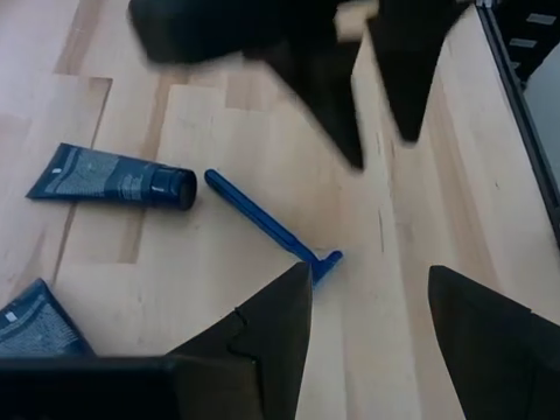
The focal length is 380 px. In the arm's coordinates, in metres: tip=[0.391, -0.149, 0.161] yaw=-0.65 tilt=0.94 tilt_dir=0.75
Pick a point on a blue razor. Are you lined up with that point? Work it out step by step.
Blue razor: at (273, 228)
Where the gripper would land, going straight down: (298, 370)
Offset right in the picture ≈ -0.025 m
Offset up in the picture ≈ 0.085 m
Picture right, in the arm's axes = (cos(yaw), sin(yaw)) = (cos(-0.65), sin(-0.65)) = (0.796, -0.605)
Picture up, in the arm's axes = (-sin(yaw), cos(yaw)) = (0.605, 0.796)
Move = offset right * picture right + offset up * picture up = -0.025 * (0.796, -0.605) + 0.085 * (0.605, 0.796) = (0.032, 0.083) m
Target = tip + move = (0.391, -0.149) + (0.032, 0.083) = (0.423, -0.066) m
Distance to move = sqrt(0.032^2 + 0.083^2) = 0.089 m
Lined up (within 0.02 m)? 0.089 >= 0.02, so no
